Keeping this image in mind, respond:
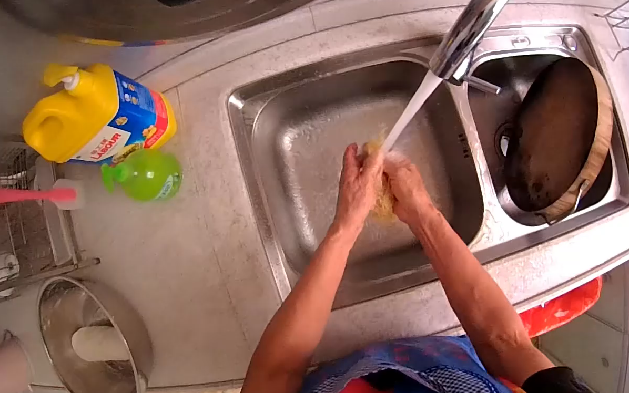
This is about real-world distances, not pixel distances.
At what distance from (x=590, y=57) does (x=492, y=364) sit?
654 millimetres

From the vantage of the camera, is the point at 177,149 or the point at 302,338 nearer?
the point at 302,338

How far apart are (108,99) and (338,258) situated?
358mm

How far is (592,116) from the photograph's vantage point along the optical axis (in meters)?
0.345

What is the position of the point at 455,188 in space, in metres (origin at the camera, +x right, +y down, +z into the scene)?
(0.278, -0.019, 0.598)

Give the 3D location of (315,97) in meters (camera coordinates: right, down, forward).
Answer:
(-0.001, -0.215, 0.686)

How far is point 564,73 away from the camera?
45.3cm

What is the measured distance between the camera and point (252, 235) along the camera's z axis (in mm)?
510

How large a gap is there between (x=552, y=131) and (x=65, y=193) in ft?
2.894

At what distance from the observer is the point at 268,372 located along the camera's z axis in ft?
1.065

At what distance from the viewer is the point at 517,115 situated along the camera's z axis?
2.046 feet

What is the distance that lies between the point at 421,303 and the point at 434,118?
0.359 m

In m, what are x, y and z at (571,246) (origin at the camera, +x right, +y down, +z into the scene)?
(0.466, 0.082, 0.447)

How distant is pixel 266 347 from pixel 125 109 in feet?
1.183

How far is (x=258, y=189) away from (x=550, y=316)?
27.83 inches

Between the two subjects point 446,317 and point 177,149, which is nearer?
point 446,317

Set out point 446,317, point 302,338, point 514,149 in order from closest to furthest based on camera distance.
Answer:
point 302,338 < point 446,317 < point 514,149

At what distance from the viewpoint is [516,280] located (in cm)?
45.5

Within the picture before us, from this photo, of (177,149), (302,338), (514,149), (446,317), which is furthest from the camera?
(514,149)

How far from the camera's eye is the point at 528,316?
60.1 cm

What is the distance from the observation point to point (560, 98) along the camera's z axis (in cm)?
45.7

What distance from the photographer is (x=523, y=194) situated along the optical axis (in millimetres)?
528
